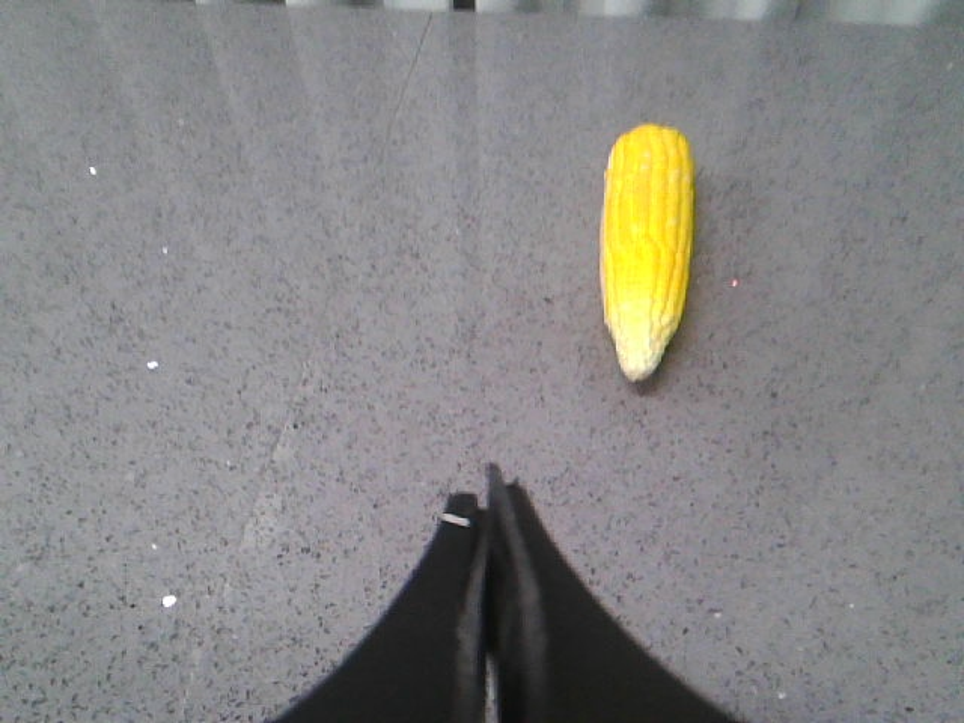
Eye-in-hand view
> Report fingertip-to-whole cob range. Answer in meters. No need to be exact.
0.29 m
